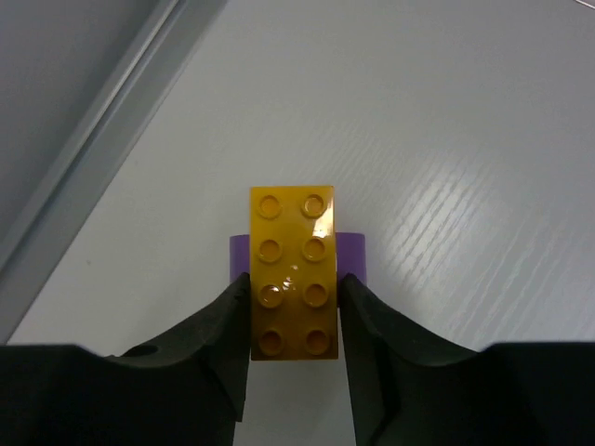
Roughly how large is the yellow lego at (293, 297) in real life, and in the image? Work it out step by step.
Actual size ~ 6.0 cm
Endpoints: (291, 187), (295, 359)
Size in the image = sqrt((295 - 291)**2 + (359 - 187)**2) = 172 px
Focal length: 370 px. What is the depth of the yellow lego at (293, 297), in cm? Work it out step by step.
Depth = focal length * actual size / size in the image = 370 * 6.0 / 172 = 12.9 cm
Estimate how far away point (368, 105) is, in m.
0.174
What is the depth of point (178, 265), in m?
0.179
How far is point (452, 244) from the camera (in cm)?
16.2
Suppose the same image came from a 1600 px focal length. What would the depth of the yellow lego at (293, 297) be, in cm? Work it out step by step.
Depth = focal length * actual size / size in the image = 1600 * 6.0 / 172 = 55.8 cm
